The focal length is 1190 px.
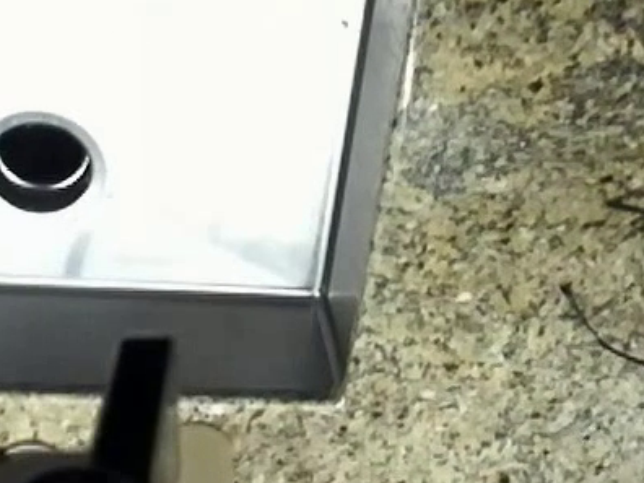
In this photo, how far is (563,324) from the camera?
3.151 ft

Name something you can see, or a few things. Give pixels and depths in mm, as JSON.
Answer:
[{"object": "sink", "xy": [18, 327], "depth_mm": 1005}]

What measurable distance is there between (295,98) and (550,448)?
1.218 feet

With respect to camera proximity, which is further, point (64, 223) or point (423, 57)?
point (64, 223)

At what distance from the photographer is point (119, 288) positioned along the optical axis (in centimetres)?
106.9

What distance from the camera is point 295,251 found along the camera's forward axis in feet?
3.54

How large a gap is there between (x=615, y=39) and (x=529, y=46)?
0.198 ft

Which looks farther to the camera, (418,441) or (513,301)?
(418,441)

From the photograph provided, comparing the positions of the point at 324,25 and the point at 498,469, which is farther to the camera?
the point at 498,469

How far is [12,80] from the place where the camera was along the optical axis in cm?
96.4

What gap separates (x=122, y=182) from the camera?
3.367 ft

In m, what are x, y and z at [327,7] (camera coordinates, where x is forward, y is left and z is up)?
(0.951, -0.004, 0.186)

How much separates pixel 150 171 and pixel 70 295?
0.14 metres

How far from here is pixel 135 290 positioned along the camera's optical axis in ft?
3.52

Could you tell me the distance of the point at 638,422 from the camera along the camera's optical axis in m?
1.03

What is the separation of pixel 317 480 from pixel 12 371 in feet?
0.90

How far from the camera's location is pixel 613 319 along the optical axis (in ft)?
3.17

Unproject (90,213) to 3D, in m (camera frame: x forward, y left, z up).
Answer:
(1.040, 0.204, 0.024)
